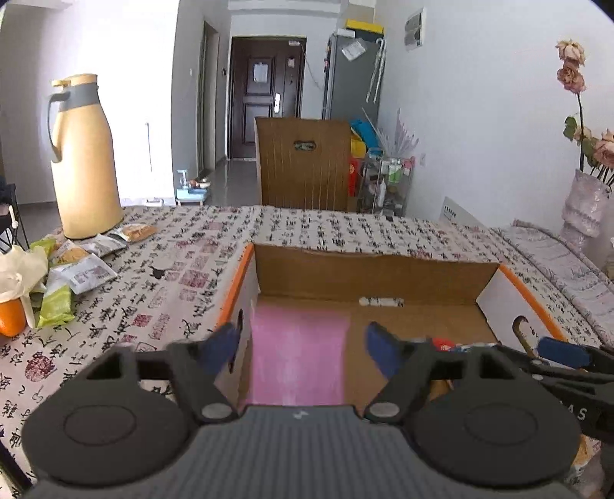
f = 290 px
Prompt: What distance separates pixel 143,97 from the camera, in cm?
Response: ~204 cm

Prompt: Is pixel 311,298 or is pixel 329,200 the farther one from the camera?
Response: pixel 329,200

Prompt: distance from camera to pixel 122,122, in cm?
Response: ~212 cm

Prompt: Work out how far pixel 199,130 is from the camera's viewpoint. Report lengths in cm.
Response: ~308 cm

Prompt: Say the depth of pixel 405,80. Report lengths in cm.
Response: ~191 cm

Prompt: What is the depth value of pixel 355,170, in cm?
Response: ~182 cm

